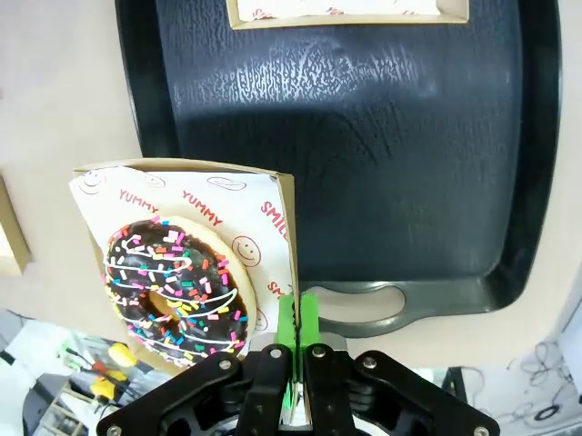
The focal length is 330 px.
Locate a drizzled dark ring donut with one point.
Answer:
[196,263]

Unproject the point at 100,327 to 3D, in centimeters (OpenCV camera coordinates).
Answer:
(-26.3, 13.8, 37.7)

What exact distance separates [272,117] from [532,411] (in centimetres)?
262.5

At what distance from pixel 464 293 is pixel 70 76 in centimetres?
38.5

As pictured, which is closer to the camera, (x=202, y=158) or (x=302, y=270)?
(x=202, y=158)

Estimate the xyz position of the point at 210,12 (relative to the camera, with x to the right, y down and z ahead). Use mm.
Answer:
(-56, -141, 182)

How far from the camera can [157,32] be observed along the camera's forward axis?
0.19 meters

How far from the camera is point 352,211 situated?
23.6 cm

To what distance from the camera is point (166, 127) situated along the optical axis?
0.22 metres

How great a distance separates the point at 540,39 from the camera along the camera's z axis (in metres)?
0.14

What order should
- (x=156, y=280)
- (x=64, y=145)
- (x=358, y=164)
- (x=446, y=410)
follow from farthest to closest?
(x=64, y=145) > (x=358, y=164) > (x=156, y=280) > (x=446, y=410)

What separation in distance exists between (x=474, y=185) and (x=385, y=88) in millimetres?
94

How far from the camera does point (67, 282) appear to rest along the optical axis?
1.141 ft

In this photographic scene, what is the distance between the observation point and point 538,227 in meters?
0.19

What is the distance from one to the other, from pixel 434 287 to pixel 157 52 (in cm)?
28.0

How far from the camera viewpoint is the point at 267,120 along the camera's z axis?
0.701 ft

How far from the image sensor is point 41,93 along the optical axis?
23.0 centimetres
